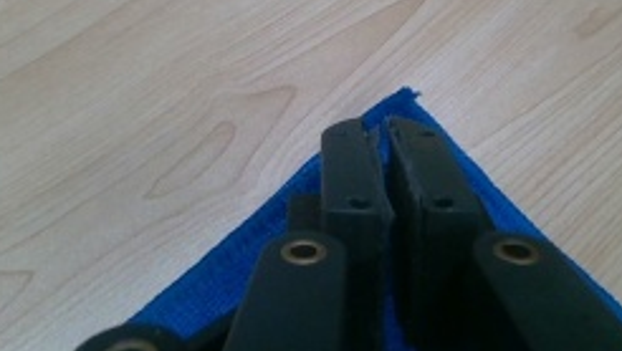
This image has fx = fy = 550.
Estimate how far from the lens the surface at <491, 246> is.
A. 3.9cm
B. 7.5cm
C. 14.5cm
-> B.
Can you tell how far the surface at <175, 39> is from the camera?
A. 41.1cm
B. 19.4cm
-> B.
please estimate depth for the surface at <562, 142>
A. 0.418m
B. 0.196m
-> B.
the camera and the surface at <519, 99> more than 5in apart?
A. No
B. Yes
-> B.
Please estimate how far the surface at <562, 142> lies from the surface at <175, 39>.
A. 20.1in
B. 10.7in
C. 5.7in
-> C.
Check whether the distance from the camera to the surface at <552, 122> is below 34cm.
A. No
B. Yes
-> B.
